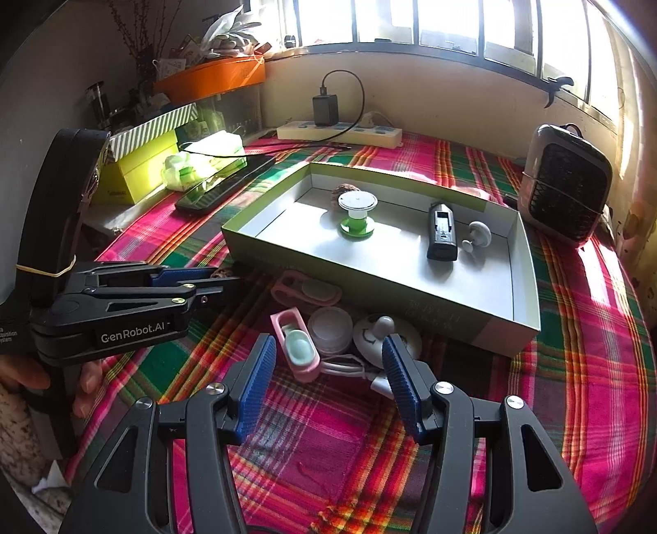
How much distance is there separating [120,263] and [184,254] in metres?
0.085

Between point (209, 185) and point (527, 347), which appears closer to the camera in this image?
point (527, 347)

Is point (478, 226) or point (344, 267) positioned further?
point (478, 226)

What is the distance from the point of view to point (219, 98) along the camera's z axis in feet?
1.349

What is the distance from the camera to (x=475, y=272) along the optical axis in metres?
0.190

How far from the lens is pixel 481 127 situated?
40.1cm

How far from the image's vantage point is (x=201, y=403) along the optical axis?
6.5cm

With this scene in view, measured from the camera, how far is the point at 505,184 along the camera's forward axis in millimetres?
320

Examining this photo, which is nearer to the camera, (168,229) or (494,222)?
(494,222)

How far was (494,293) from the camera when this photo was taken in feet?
0.565

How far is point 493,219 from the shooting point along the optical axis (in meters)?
0.214

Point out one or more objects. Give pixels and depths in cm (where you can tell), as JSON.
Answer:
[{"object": "white round lid", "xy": [330, 329], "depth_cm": 14.7}, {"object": "small heater", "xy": [564, 184]}, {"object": "pink clip", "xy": [297, 347], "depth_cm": 13.4}, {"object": "white mouse-shaped gadget", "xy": [380, 334]}]

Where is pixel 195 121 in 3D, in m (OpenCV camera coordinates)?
(-0.313, -0.365, 0.460)

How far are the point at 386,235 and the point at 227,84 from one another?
0.475 metres

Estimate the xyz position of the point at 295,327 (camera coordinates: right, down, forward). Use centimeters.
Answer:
(-1.9, 3.1, 14.8)

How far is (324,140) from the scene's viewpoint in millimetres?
437

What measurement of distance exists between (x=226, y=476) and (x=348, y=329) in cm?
11.1

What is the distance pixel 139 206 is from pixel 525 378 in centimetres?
54.7
